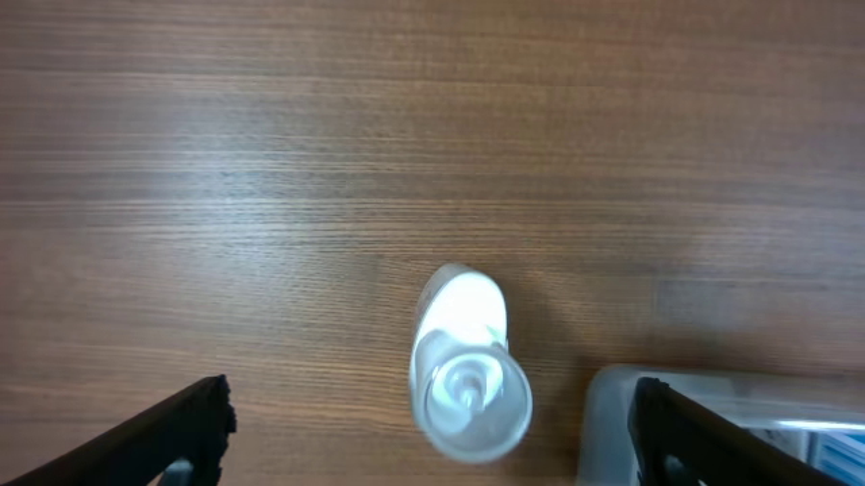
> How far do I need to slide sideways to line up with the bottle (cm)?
1.0 to the right
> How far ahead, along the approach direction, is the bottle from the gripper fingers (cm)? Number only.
2.0
